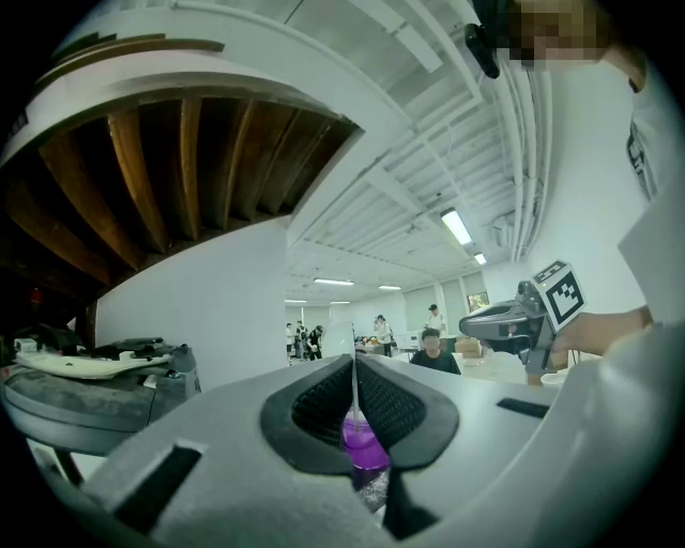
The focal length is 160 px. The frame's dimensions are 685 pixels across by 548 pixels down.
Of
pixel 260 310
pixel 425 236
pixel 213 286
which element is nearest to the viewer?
pixel 213 286

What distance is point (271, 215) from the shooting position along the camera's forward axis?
1.61 meters

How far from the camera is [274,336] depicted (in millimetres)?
1443

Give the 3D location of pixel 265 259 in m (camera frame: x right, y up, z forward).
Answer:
(-0.843, 0.155, 1.560)

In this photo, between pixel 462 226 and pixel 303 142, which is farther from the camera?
pixel 462 226

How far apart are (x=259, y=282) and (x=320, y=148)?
4.347 ft

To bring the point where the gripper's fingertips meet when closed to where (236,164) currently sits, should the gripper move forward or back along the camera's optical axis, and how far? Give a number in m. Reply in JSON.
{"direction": "forward", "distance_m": 0.664}

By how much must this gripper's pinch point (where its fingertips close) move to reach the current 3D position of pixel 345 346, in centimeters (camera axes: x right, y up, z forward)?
(-1.0, -0.1, 0.7)

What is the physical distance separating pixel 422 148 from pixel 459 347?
16.423 ft

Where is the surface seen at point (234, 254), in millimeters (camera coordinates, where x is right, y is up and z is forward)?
(-1061, 192, 1338)

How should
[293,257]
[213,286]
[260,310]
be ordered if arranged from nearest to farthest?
[213,286] < [260,310] < [293,257]

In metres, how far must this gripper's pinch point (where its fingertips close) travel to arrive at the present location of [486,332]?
0.21

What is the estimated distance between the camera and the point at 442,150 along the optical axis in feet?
3.84

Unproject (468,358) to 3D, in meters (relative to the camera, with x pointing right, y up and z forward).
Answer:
(3.399, -2.362, 3.645)

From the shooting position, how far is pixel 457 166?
132.4 centimetres

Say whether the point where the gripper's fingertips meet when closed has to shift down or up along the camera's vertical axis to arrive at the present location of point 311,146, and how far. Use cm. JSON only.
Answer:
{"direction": "up", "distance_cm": 96.4}

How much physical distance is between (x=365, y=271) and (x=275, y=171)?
3.40m

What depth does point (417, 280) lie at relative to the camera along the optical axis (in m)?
5.11

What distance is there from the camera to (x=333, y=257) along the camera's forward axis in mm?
3150

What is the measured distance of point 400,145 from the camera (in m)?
0.94

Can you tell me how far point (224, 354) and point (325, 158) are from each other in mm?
1888

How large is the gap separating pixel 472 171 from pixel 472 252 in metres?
2.77

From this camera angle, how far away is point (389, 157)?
1.05 metres

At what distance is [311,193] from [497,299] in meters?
5.72

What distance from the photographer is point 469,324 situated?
210 millimetres

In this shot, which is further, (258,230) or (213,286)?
(258,230)

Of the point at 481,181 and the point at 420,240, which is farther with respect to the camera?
the point at 420,240
